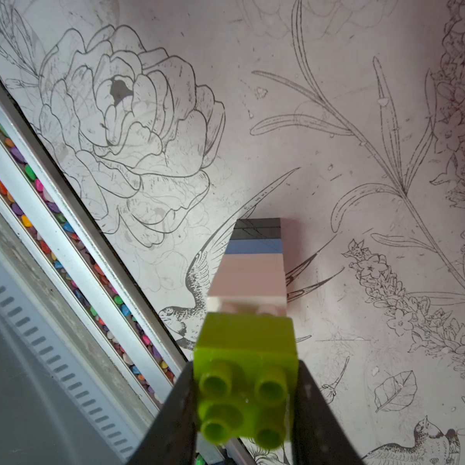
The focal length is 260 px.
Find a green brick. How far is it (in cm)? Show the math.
Position in the image: (246, 362)
Endpoints: (194, 374), (295, 384)
Apparent size = sqrt((295 - 194)**2 + (384 - 374)**2) = 101 px
Actual size ~ 2.9 cm
Distance = focal length * actual size / apparent size = 260 * 2.9 / 101 = 7.5 cm
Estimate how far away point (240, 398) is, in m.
0.08
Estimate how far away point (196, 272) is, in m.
0.21
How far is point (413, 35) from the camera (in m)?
0.15
